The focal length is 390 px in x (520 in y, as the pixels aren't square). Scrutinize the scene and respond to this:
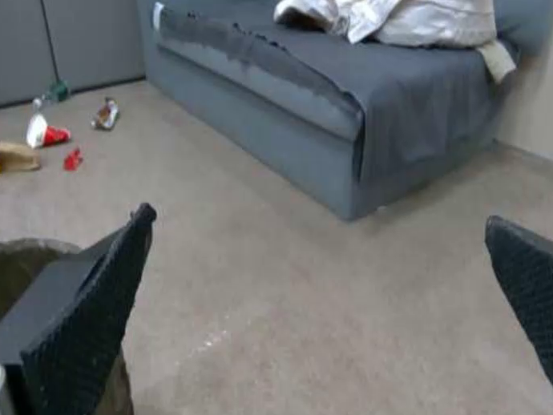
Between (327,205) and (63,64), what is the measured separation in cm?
135.3

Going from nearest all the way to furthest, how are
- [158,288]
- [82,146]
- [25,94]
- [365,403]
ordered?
[365,403], [158,288], [82,146], [25,94]

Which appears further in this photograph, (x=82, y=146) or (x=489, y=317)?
(x=82, y=146)

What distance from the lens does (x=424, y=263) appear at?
864 millimetres

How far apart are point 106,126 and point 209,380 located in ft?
3.574

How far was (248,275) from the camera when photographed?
0.848 m

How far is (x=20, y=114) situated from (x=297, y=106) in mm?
1267

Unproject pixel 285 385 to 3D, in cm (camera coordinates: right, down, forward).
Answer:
(1.6, 22.1, 63.3)

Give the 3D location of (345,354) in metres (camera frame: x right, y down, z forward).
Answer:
(0.122, 0.196, 0.679)

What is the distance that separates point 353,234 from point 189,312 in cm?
41.9

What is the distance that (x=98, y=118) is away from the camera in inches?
59.46

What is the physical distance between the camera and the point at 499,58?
1076 mm

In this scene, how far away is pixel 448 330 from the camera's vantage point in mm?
711

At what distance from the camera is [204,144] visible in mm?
1370

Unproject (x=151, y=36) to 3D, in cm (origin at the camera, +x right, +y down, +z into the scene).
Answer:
(-54.0, -55.2, 174.0)

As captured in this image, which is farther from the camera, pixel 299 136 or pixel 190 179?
pixel 190 179

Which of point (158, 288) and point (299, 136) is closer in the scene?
point (158, 288)

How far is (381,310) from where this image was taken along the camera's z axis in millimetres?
757

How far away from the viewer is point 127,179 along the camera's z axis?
119.5cm

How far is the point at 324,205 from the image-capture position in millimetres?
1044

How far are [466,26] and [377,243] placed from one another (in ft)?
1.672

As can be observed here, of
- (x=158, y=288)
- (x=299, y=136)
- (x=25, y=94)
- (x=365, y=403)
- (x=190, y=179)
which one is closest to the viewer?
(x=365, y=403)

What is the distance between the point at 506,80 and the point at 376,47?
44.0cm
